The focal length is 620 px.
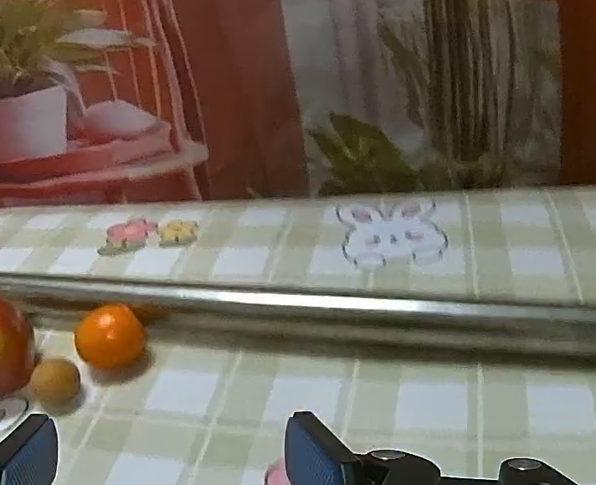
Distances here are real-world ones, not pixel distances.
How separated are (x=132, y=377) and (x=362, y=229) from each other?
198mm

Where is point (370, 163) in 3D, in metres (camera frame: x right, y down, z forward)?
(0.083, -0.088, 0.698)

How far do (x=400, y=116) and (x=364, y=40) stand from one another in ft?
0.30

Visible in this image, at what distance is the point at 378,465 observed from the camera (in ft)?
0.31

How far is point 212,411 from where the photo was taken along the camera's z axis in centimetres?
31.7

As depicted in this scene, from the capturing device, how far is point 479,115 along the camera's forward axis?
0.65 meters

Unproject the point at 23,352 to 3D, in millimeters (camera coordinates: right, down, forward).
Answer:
(-156, 63, 331)

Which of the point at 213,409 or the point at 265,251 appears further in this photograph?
the point at 265,251

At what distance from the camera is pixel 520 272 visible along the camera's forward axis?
383mm

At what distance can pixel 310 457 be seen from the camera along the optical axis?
0.365 feet

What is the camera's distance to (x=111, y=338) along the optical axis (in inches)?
13.42

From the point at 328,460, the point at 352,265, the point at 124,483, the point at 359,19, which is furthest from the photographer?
the point at 359,19

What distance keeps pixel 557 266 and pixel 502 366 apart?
0.345 feet

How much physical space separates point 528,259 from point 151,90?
17.88 inches

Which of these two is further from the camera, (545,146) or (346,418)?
(545,146)

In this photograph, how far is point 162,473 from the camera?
11.18 inches

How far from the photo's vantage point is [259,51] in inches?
25.28

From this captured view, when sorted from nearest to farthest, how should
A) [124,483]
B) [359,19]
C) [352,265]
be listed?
1. [124,483]
2. [352,265]
3. [359,19]

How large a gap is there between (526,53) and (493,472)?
47.4 cm

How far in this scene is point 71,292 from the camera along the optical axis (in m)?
0.38

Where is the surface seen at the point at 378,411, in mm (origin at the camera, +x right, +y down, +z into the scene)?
(42, 83, 303)

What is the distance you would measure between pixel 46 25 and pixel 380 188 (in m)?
0.42

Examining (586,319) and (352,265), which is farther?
(352,265)
